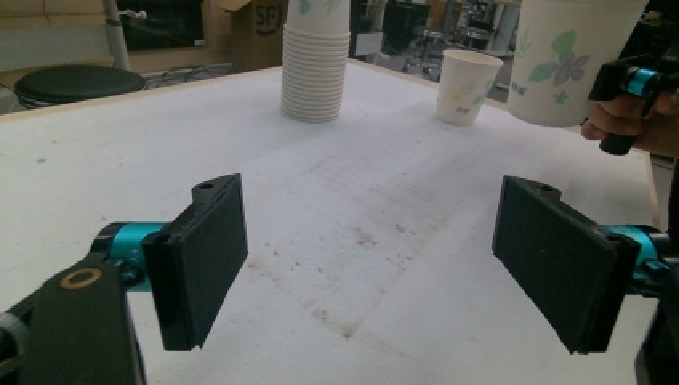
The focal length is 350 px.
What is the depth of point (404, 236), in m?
0.247
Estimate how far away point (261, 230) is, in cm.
23.5
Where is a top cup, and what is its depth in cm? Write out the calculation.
Pixel: (317, 16)
Endpoints: (287, 17), (348, 17)
Apparent span = 348 - 287 = 61 px
True span ≈ 6.3 cm
Distance from the camera = focal length × true span / apparent span = 350 × 6.3 / 61 = 36.1 cm
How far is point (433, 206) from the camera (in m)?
0.285
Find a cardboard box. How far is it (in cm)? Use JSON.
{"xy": [249, 36], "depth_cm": 249.3}
